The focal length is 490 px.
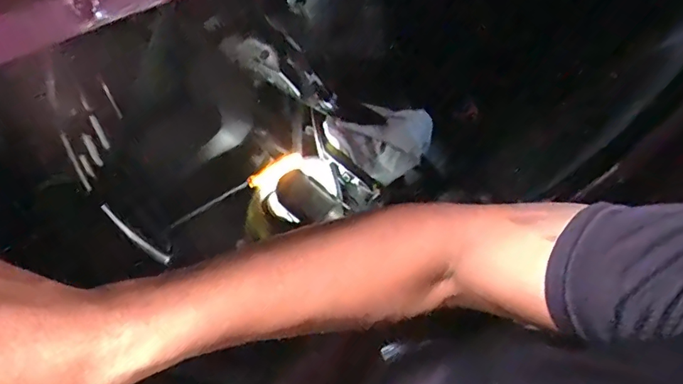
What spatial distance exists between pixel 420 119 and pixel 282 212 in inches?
11.25

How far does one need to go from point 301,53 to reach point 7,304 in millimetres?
720

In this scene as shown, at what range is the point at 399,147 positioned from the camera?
30.80 inches

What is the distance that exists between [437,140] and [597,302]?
587 millimetres

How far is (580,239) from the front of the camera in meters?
0.27

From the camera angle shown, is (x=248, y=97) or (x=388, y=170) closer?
(x=388, y=170)

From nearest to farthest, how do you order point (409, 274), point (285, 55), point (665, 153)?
1. point (409, 274)
2. point (665, 153)
3. point (285, 55)

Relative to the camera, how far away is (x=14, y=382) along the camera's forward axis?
0.20 m

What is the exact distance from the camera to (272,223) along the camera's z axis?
0.89 m

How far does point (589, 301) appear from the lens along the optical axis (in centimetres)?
25.6

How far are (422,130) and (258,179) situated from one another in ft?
1.00

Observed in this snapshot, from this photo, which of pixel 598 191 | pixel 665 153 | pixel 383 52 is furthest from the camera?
pixel 383 52

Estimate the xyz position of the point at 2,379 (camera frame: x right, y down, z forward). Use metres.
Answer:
(-0.138, 0.077, 0.200)

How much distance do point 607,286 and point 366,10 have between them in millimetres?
617

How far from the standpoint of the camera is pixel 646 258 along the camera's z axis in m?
0.25

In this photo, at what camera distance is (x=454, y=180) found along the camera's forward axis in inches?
32.45

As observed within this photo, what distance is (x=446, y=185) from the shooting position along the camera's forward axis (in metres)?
0.84

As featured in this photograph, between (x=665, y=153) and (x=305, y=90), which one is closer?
(x=665, y=153)

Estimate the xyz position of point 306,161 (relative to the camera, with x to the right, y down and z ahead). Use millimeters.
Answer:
(-64, -55, 877)

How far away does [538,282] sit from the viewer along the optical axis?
27.7 cm

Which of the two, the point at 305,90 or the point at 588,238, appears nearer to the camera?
the point at 588,238

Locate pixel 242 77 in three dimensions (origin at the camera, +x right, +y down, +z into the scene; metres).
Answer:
(-0.190, -0.221, 0.941)
